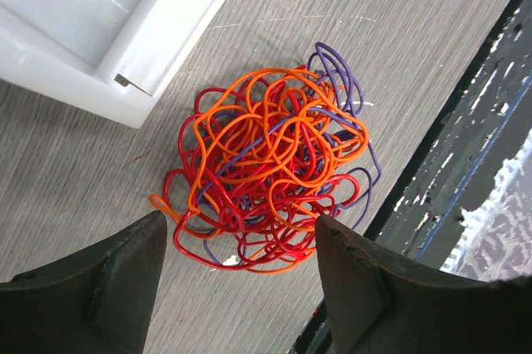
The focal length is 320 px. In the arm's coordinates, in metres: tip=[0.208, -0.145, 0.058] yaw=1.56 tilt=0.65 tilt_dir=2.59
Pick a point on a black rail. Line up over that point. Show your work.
Black rail: at (463, 133)
Spot straight below the gripper: (227, 204)
Error right in the image ~ 0.217 m
Error up in the image ~ 0.016 m
Image right, in the arm's axes = (cos(yaw), sin(yaw)) = (cos(1.56), sin(1.56)) = (0.011, 1.000)
Image up, in the arm's axes = (-sin(yaw), cos(yaw)) = (-1.000, 0.011)
Move = error right * image right + error up * image up = 0.217 * (0.011, 1.000) + 0.016 * (-1.000, 0.011) = (-0.014, 0.217) m
Goal = tip + move = (0.208, -0.145) + (-0.014, 0.217) = (0.194, 0.072) m
Distance to move = sqrt((-0.014)**2 + 0.217**2) = 0.217 m
Lined up before moving (within 0.02 m)? 0.217 >= 0.02, so no
